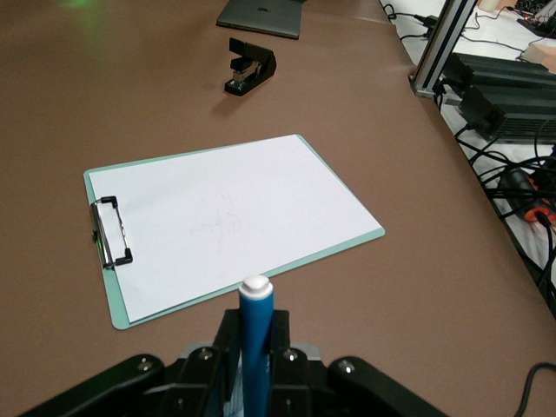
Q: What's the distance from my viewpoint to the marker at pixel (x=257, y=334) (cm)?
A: 14.7 cm
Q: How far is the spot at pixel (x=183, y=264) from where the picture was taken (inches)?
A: 13.2 in
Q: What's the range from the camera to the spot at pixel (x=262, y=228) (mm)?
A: 386 mm
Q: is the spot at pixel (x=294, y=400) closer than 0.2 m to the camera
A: yes
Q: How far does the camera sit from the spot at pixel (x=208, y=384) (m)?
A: 0.099 m
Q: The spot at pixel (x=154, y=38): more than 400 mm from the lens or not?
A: yes
